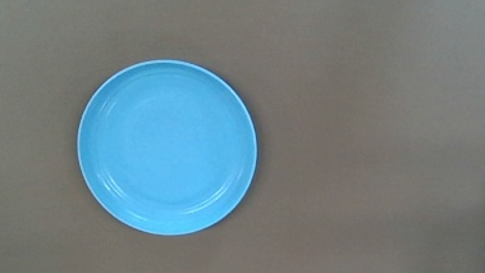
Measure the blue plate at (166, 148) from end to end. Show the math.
Physical size: about 20.2 cm
Opposite edges: (77, 148), (257, 148)
Size in pixels = 257 - 77 = 180 px
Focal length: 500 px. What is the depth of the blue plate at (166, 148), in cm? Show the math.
Depth = focal length * physical size / size in pixels = 500 * 20.2 / 180 = 56.1 cm
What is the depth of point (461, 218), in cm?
59.8
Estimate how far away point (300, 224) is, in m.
0.599
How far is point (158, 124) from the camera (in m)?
0.557
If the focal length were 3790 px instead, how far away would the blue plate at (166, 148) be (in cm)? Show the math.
Depth = focal length * physical size / size in pixels = 3790 * 20.2 / 180 = 425.3 cm
